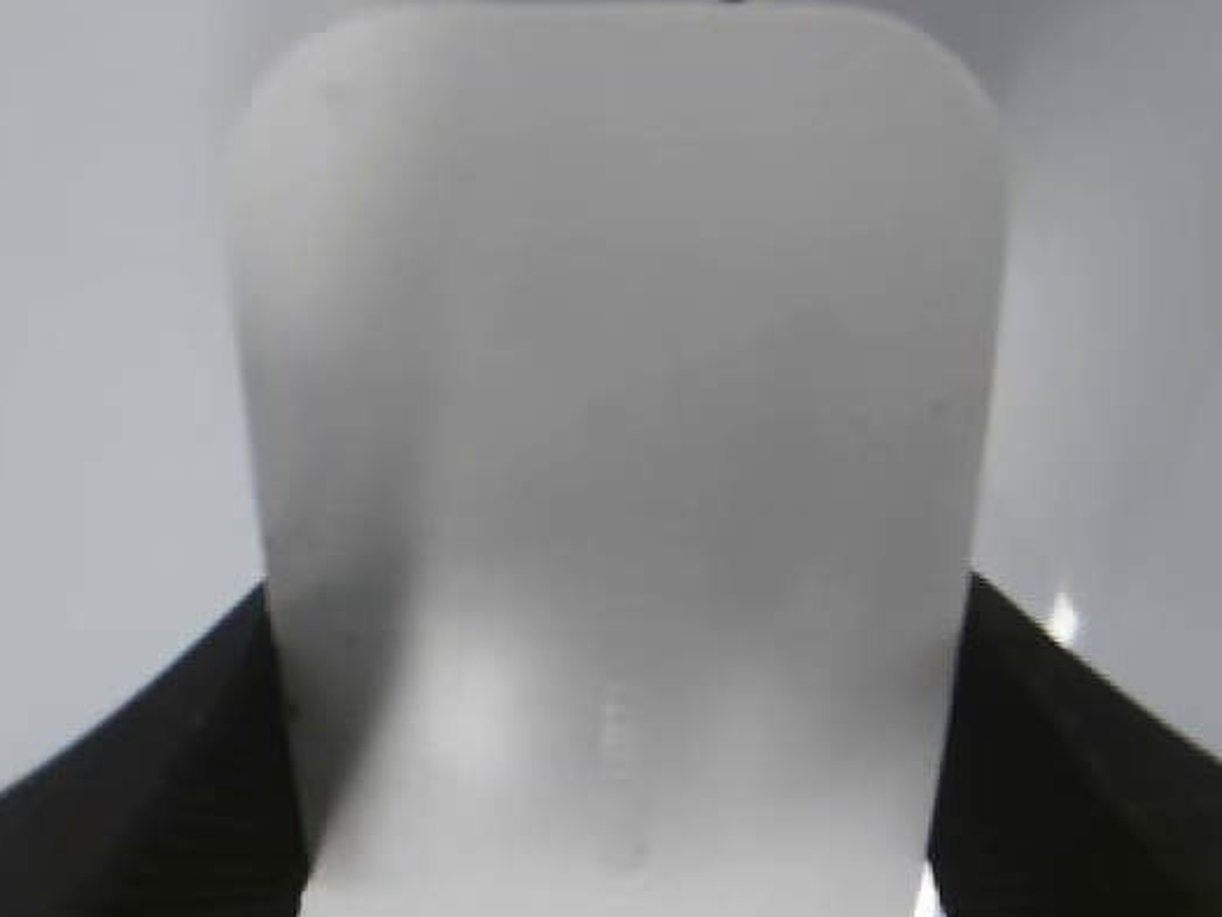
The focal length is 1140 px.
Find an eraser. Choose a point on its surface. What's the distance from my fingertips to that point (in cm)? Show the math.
Where the fingertips would meet: at (619, 641), depth: about 12.1 cm
Eraser: at (619, 421), depth: about 9.4 cm
Forward = object depth - fingertip depth = 9.4 - 12.1 = -2.7 cm
Right of the fingertips: about 0.0 cm
Down from the fingertips: about -2.4 cm
Straight-line distance = sqrt(forward^2 + right^2 + down^2) = sqrt((-2.7)^2 + 0.0^2 + (-2.4)^2) = 3.6 cm
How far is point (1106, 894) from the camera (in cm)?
7.5
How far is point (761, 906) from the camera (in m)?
0.11
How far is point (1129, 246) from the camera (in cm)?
18.9
